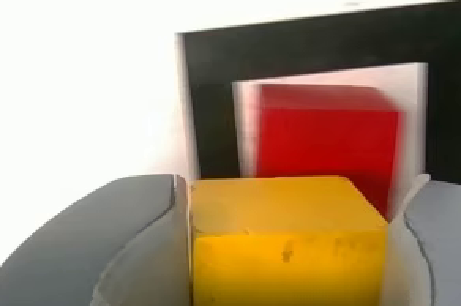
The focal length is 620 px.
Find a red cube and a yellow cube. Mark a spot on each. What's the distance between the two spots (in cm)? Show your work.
Red cube: at (318, 128), depth ≈ 16.9 cm
Yellow cube: at (289, 250), depth ≈ 11.6 cm
Offset across the image ≈ 3.7 cm
Depth offset = 16.9 - 11.6 = 5.3 cm
Distance = √(offset across the image² + depth offset²) = √(3.7² + 5.3²) = 6.5 cm
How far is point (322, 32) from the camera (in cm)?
20.1
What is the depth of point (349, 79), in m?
0.206
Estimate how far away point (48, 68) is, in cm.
21.3
